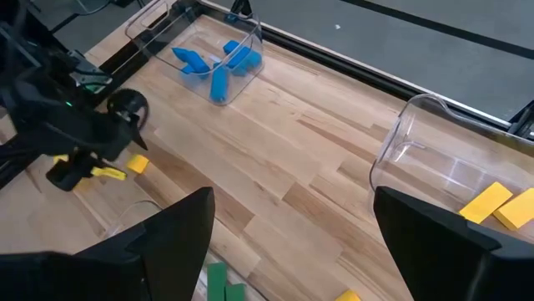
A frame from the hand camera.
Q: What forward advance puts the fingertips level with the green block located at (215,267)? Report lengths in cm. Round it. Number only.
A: 21
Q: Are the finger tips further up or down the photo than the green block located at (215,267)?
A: up
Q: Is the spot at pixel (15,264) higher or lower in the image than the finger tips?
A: lower
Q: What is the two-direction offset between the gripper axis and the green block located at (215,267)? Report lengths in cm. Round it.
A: left 9, down 24
